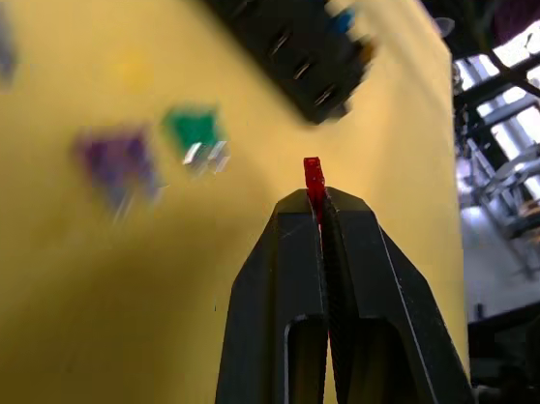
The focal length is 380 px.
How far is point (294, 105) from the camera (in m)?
0.175
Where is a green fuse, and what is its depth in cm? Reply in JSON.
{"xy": [193, 128], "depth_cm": 12.5}
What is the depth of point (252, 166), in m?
0.136
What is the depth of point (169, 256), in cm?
9.9
